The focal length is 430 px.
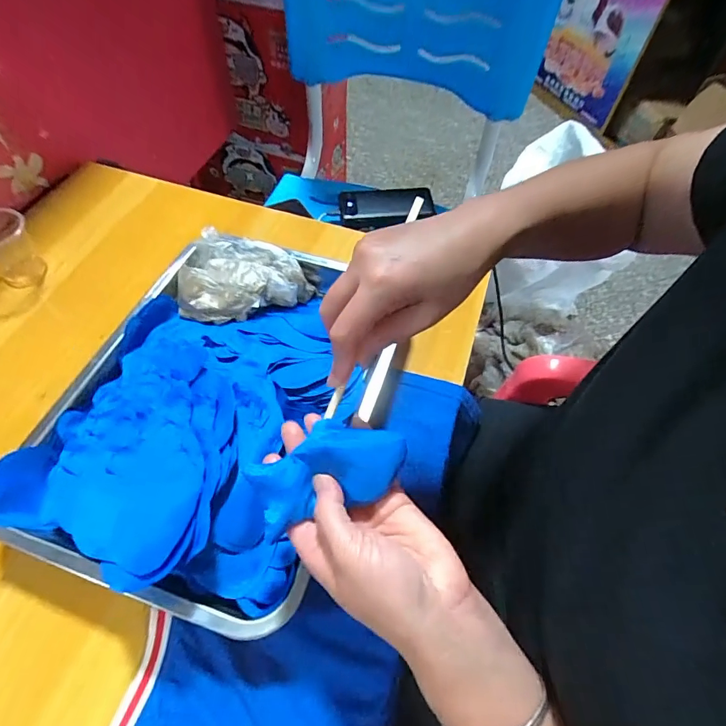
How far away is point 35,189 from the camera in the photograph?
643mm

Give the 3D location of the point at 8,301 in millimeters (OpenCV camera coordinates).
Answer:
(-434, -75, 522)

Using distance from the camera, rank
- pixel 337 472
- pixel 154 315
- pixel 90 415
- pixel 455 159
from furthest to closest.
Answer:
pixel 455 159, pixel 154 315, pixel 90 415, pixel 337 472

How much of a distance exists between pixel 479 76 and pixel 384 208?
38.0 cm

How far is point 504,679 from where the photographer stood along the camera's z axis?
214mm

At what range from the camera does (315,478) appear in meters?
0.265

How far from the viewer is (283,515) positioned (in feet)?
0.855

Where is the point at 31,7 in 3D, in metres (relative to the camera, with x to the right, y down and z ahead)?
(-0.834, -0.894, 1.075)

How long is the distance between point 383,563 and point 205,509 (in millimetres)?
146

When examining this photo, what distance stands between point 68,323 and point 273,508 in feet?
1.386

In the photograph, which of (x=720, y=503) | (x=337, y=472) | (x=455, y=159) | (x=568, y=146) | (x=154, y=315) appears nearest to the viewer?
(x=720, y=503)

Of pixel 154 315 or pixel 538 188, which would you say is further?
pixel 154 315

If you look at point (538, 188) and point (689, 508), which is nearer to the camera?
point (689, 508)

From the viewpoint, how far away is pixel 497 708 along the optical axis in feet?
0.681

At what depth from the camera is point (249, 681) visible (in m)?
0.305

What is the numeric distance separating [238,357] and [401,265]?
0.728ft

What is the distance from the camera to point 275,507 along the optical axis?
25.9 centimetres

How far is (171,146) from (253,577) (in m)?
1.436

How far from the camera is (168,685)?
0.994ft

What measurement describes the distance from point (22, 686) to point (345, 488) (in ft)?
0.951

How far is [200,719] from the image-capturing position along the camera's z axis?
292mm

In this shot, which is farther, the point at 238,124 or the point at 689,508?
the point at 238,124

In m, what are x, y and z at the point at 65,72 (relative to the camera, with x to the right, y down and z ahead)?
(-0.823, -0.803, 1.182)
